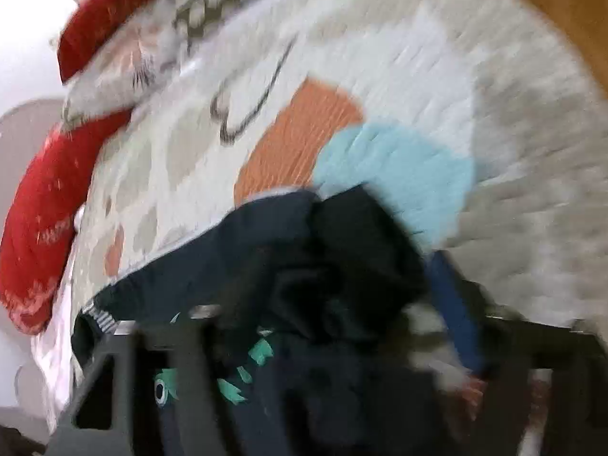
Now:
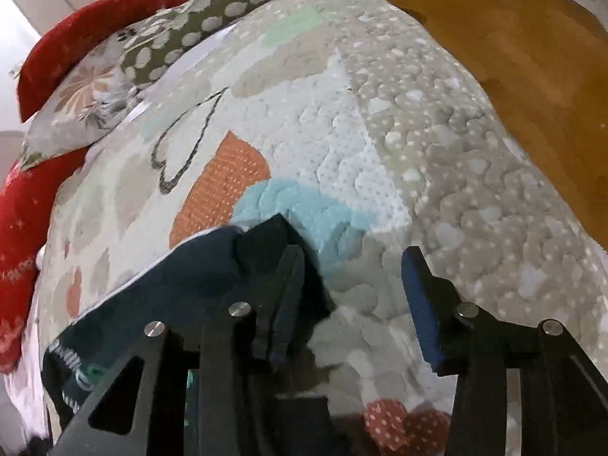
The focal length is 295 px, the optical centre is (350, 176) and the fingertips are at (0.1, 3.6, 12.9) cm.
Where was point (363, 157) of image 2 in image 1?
[469, 106]
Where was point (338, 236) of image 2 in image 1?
[446, 186]
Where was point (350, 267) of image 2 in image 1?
[461, 222]
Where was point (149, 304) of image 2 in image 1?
[203, 266]
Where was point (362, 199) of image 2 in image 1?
[472, 147]
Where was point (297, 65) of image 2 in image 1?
[381, 12]
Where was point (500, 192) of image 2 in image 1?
[603, 153]
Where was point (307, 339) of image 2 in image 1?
[400, 306]
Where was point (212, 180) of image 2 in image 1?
[289, 127]
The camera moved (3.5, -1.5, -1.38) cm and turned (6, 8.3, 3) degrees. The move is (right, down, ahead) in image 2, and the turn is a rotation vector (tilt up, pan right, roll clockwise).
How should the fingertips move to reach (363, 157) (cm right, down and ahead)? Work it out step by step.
Same point in image 1: (469, 106)
Lens distortion: too large to triangulate
Depth by eye ≈ 17.5 cm
Right of the camera = (x - centre x) * depth / focal length = (363 - 350) * 17.5 / 295 = 0.8 cm
Down from the camera = (y - centre y) * depth / focal length = (157 - 176) * 17.5 / 295 = -1.1 cm
From the fingertips = (right, down, depth) - fingertips = (0.8, -1.1, 17.5) - (0.1, 3.6, 12.9) = (0.7, -4.7, 4.6) cm
Between the fingers? no
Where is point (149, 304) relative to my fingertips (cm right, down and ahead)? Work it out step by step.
Same point in image 1: (203, 266)
Lens distortion: too large to triangulate
Depth by eye ≈ 17.1 cm
Right of the camera ≈ -15.4 cm
Down from the camera ≈ 9.9 cm
From the fingertips = (right, down, depth) - fingertips = (-15.4, 9.9, 17.1) - (0.1, 3.6, 12.9) = (-15.5, 6.3, 4.2) cm
Between the fingers? no
